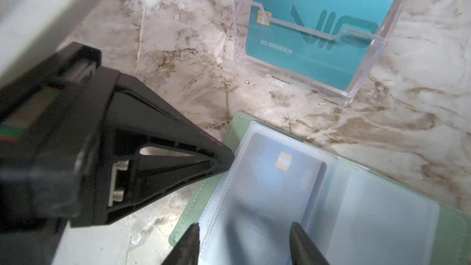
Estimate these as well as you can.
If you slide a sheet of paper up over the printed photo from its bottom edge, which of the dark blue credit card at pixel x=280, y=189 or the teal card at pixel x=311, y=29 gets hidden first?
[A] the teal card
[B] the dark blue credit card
B
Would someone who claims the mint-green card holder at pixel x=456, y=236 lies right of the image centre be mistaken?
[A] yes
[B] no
B
